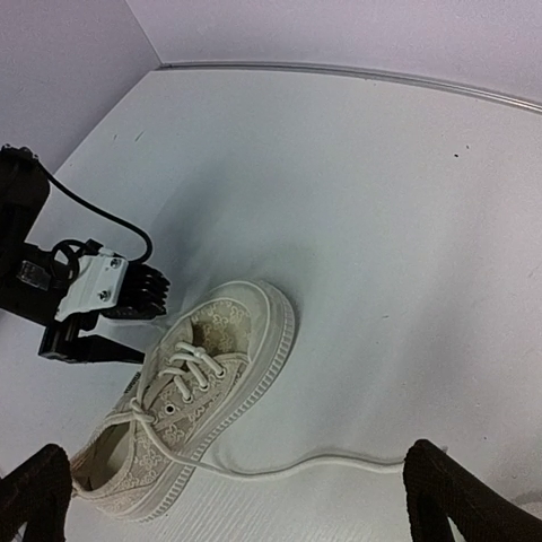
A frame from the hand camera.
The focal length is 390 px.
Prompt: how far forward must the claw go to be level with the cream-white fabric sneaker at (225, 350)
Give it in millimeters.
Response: 196

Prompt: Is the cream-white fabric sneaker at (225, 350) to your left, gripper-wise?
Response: yes

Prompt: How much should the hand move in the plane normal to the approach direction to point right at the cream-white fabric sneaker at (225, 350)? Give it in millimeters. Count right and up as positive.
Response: -12, -113

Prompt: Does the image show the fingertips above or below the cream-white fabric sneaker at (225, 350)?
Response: below

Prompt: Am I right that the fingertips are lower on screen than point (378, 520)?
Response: no

